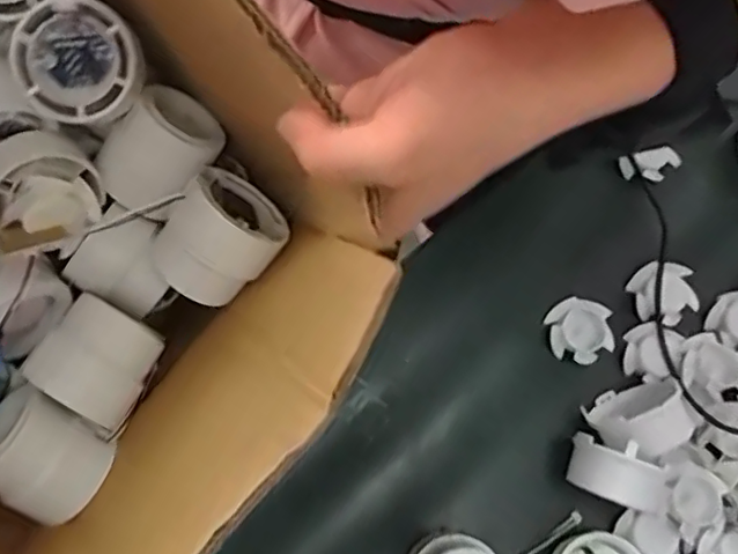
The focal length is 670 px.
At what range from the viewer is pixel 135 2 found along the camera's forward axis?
0.303 metres

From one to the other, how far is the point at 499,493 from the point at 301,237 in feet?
0.684

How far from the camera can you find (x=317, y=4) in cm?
34.0

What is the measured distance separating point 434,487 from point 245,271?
192 mm

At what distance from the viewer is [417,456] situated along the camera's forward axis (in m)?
0.433

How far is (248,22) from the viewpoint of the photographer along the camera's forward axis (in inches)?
11.73

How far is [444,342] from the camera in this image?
1.534 feet

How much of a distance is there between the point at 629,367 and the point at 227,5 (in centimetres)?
32.7

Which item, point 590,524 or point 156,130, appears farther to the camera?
point 590,524

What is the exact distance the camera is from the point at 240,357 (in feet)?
0.998

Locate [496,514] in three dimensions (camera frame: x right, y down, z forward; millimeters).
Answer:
(74, 140, 407)

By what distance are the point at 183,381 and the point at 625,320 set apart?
28.8 cm

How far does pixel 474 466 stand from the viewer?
16.46 inches

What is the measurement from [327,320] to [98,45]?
16.0 centimetres

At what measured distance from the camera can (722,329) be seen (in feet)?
1.492

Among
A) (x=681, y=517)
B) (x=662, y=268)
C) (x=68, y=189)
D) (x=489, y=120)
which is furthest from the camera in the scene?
(x=662, y=268)

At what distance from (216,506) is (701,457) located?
0.312 m

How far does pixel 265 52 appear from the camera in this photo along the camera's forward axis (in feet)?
0.989

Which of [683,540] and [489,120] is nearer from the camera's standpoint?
[489,120]

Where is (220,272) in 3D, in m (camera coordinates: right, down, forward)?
(-0.072, -0.002, 0.316)

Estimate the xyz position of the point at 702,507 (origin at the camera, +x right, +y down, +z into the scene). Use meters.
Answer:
(0.192, 0.134, 0.414)

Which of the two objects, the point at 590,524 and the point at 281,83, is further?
the point at 590,524

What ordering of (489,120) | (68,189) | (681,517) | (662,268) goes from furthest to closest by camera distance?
(662,268), (681,517), (68,189), (489,120)
